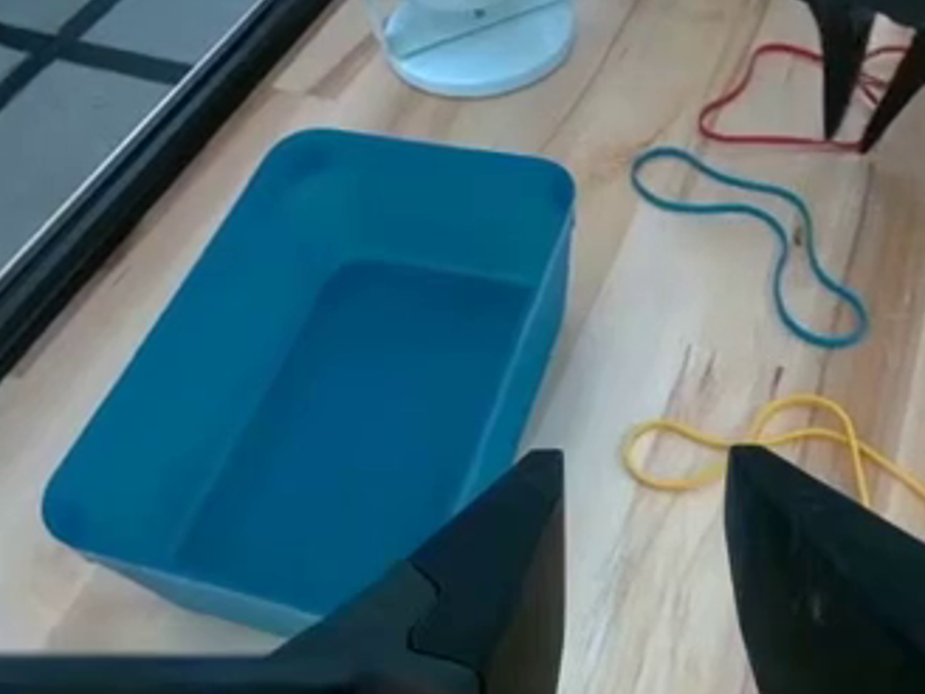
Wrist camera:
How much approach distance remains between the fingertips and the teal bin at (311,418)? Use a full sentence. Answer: The along-axis distance from the fingertips to the teal bin at (311,418) works out to 23.2 cm.
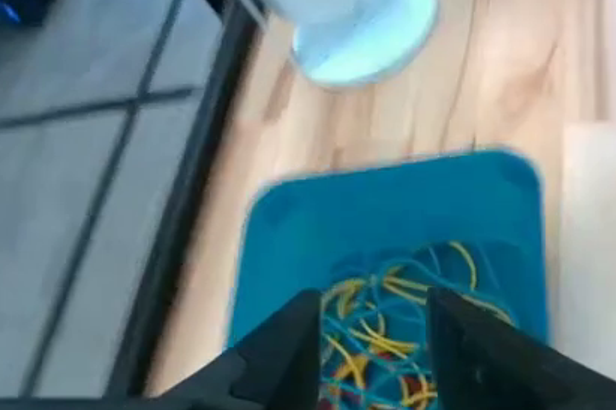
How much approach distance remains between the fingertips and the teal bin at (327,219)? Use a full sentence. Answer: The along-axis distance from the fingertips to the teal bin at (327,219) works out to 13.1 cm.
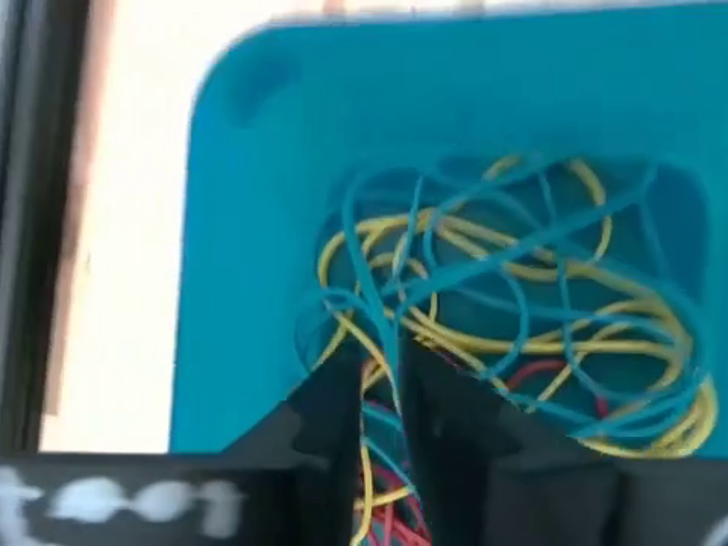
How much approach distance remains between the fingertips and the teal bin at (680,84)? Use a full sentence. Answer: The along-axis distance from the fingertips to the teal bin at (680,84) works out to 0.5 cm.
